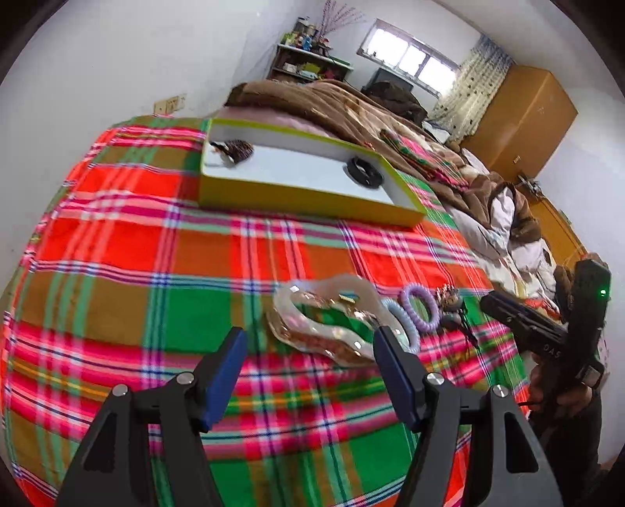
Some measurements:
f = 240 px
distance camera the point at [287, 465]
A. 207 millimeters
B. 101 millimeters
B. 101 millimeters
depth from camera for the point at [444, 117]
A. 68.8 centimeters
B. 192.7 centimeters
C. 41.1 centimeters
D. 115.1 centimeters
B. 192.7 centimeters
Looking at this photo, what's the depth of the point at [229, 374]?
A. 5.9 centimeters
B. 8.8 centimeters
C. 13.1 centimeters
B. 8.8 centimeters
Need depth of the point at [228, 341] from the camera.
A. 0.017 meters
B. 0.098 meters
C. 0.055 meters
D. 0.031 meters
B. 0.098 meters
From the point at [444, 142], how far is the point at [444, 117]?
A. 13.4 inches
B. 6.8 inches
A. 13.4 inches
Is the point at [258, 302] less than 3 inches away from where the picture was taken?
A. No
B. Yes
A. No
